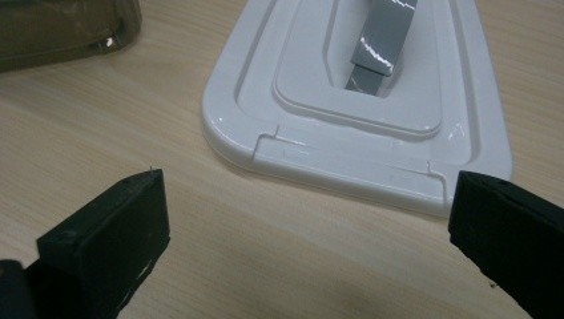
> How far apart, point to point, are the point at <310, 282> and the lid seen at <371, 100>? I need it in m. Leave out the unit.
0.102
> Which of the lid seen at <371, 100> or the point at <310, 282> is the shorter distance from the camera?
point at <310, 282>
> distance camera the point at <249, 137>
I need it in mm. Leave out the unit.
141
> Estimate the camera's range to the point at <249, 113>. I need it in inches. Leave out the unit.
6.1
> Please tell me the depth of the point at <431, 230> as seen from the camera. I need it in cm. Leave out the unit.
13.8
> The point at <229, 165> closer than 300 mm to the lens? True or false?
True.
